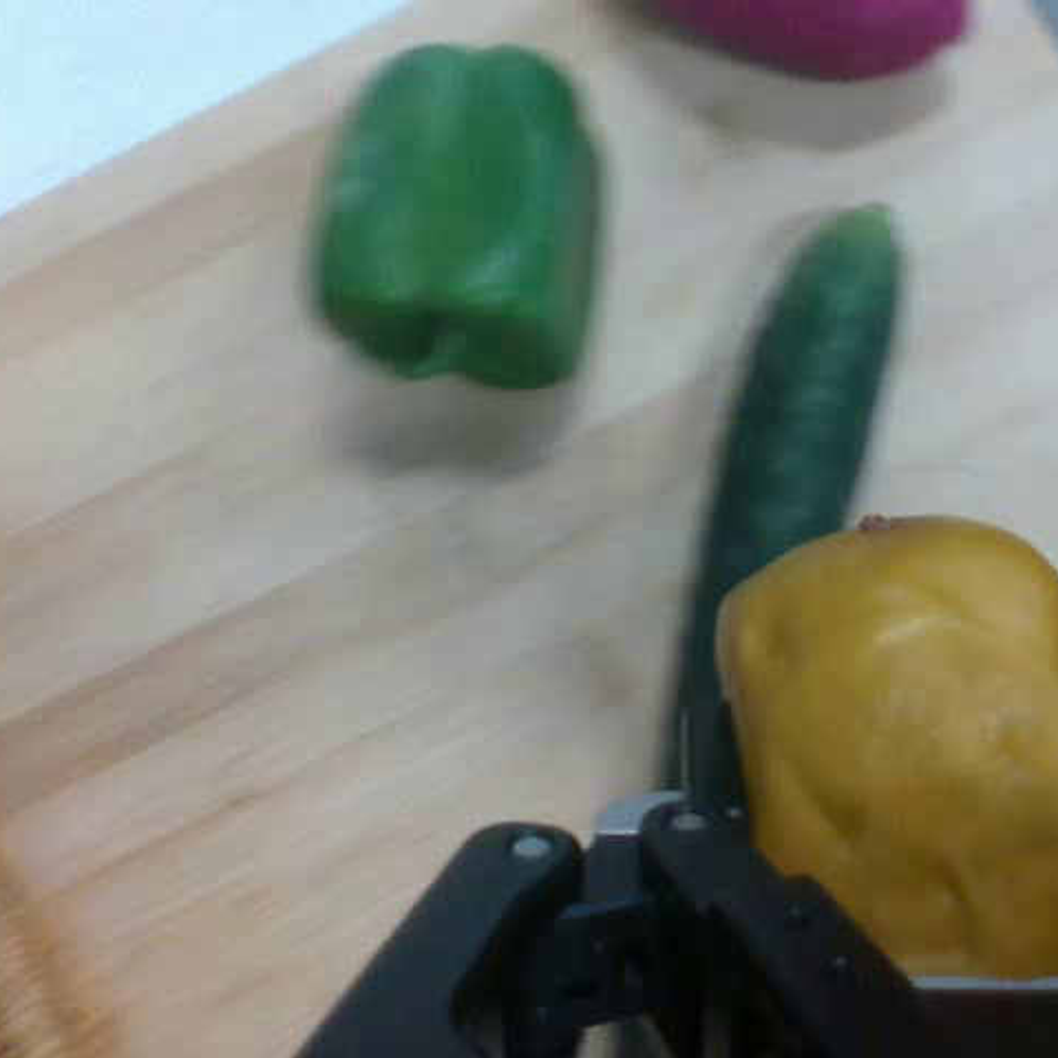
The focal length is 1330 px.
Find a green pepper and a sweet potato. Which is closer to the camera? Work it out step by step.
Green pepper: at (462, 215), depth ≈ 31.9 cm
Sweet potato: at (811, 34), depth ≈ 36.3 cm
Compare the depths: 31.9 < 36.3
Closer: green pepper
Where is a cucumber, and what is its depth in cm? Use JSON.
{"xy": [794, 453], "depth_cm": 32.1}
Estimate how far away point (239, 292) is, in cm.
38.0
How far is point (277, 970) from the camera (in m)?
0.353
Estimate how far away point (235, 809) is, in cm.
35.9
